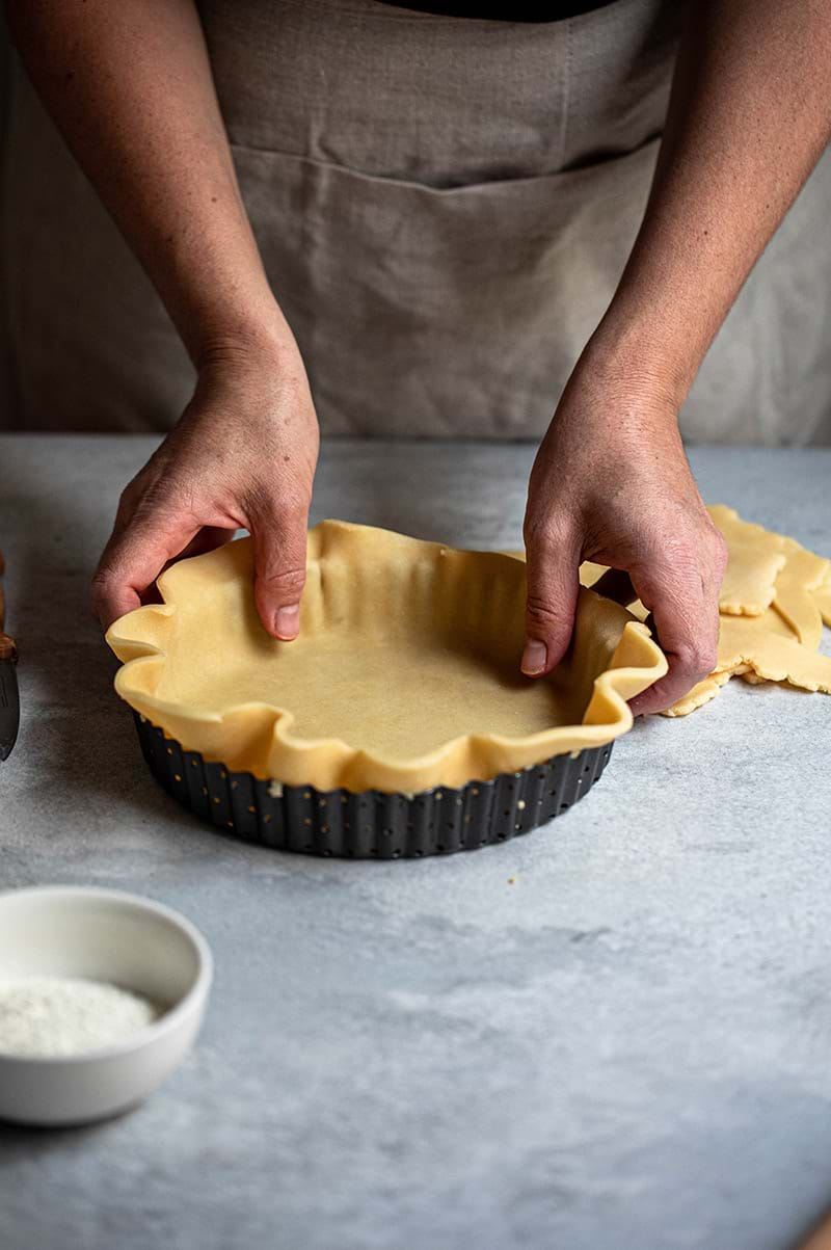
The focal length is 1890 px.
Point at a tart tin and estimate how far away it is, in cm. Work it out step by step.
Location: (370, 806)
Edges: (153, 773), (568, 806)
Apparent span = sqrt((568 - 153)**2 + (806 - 773)**2) = 416 px
True span ~ 18.8 cm
Distance from the camera = focal length * true span / apparent span = 1890 * 18.8 / 416 = 85.4 cm
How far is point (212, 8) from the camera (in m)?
1.168
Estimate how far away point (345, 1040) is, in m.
0.764
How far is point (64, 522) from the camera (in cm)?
118.5
